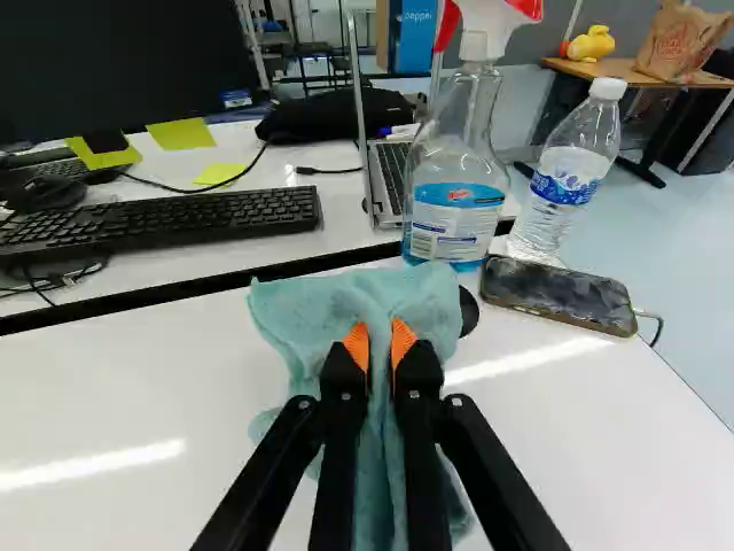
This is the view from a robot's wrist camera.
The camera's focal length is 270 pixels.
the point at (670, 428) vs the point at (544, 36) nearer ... The point at (670, 428)
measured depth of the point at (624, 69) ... 154.1 cm
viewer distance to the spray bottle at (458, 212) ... 28.8 cm
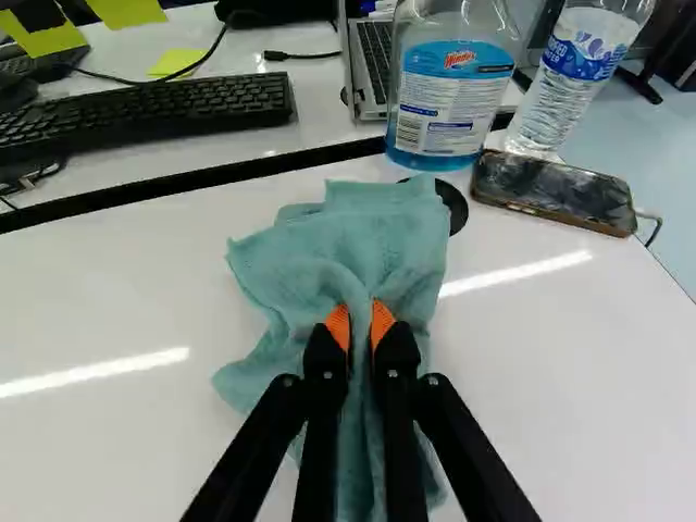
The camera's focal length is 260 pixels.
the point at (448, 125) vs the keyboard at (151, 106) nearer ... The point at (448, 125)
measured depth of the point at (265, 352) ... 18.5 cm
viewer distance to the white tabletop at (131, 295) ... 22.9 cm
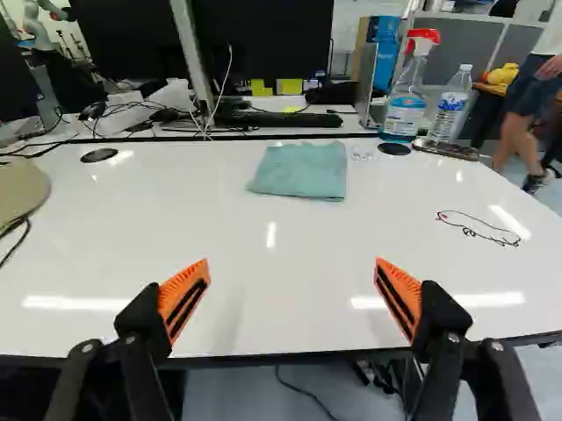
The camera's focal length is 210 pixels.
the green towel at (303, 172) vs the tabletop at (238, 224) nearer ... The tabletop
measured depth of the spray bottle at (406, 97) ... 57.0 cm
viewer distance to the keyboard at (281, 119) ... 73.5 cm
